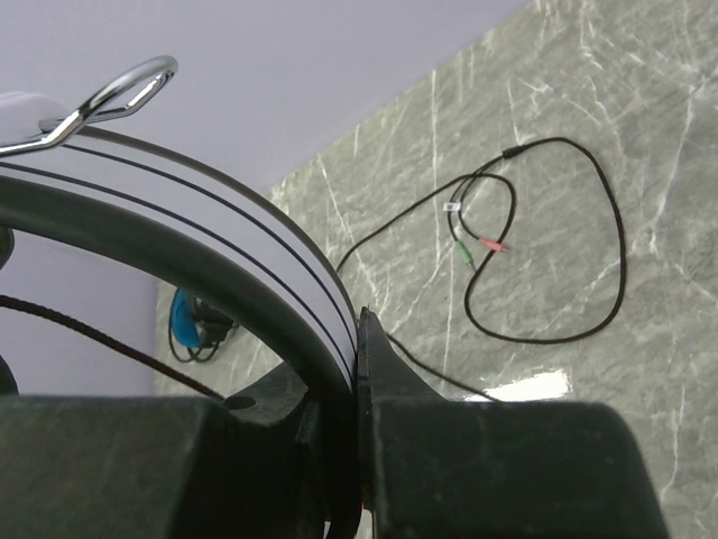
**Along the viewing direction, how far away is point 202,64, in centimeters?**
It's 59.9 centimeters away.

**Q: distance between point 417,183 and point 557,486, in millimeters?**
Estimated: 614 millimeters.

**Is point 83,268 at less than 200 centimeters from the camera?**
yes

